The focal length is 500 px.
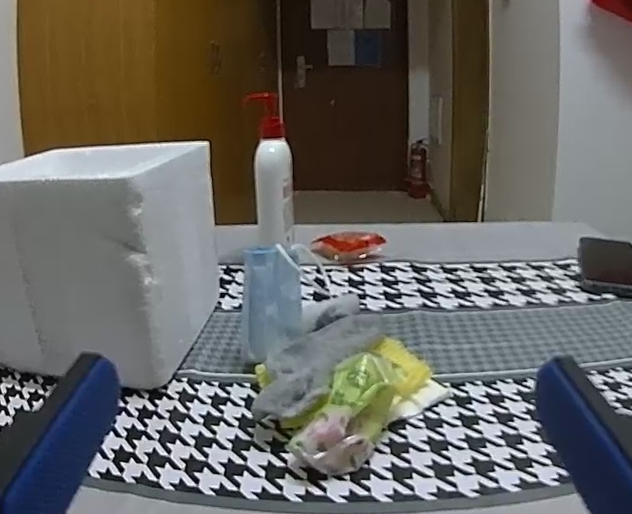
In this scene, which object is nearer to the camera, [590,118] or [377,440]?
[377,440]

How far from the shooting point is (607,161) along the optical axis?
53.93 inches

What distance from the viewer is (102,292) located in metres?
0.33

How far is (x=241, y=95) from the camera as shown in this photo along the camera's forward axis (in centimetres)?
271.1

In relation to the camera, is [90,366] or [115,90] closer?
[90,366]

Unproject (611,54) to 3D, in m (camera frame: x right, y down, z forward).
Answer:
(0.913, -0.608, 1.251)

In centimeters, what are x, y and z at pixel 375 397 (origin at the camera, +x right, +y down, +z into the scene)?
(3.4, 8.3, 28.4)

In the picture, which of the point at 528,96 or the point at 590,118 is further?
the point at 528,96

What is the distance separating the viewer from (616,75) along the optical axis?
1.27m

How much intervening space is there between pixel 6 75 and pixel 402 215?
8.765ft

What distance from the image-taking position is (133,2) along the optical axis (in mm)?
1419

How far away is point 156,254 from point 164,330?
56 mm

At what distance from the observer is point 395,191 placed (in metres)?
4.14

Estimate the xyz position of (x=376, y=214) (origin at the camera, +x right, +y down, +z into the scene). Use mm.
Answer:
(424, -293, 3485)

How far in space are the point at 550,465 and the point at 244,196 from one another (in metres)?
2.69

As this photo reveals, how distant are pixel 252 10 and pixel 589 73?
218.7 cm

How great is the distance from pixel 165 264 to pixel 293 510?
0.641ft

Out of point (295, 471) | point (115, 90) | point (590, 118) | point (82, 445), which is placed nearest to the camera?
point (82, 445)

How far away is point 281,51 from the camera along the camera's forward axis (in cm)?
383.0

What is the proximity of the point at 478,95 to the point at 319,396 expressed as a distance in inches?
111.84

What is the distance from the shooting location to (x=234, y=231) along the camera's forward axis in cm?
72.4

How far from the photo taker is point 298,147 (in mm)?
4089

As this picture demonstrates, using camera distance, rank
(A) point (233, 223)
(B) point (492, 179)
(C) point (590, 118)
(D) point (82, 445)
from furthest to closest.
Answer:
(A) point (233, 223)
(B) point (492, 179)
(C) point (590, 118)
(D) point (82, 445)
